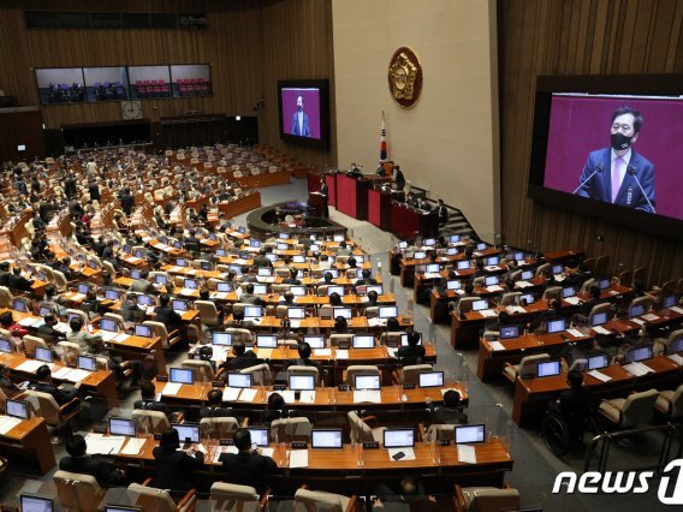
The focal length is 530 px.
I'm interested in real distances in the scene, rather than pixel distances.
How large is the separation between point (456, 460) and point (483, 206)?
42.0 ft

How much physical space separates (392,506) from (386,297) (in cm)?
658

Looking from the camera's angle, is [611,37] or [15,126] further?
[15,126]

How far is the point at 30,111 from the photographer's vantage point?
2877cm

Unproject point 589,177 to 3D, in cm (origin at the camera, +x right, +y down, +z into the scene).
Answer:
(638, -203, 1393)

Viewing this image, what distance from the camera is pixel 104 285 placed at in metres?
12.4

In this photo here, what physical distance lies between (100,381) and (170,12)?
31.0 m

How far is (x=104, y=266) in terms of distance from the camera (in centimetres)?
1322

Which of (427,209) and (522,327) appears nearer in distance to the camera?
(522,327)

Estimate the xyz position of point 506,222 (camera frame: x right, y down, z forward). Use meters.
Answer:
(5.40, -1.08, 17.62)

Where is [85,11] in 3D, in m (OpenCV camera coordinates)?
(-14.96, -14.32, 30.95)

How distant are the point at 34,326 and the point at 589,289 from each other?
11.1m

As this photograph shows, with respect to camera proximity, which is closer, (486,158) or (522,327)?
(522,327)

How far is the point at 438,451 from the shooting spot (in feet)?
20.9

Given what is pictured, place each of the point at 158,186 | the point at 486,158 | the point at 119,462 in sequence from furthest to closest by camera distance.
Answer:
1. the point at 158,186
2. the point at 486,158
3. the point at 119,462

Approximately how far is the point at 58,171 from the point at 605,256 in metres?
25.0

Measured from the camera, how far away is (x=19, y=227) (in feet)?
57.2

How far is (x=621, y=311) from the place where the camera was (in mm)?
10196

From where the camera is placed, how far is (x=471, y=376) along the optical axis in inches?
387

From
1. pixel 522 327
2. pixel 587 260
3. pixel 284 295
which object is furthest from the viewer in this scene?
pixel 587 260

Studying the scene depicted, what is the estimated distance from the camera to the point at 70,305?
11490mm

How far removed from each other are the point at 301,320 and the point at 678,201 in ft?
28.0

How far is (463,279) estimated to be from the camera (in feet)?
42.6
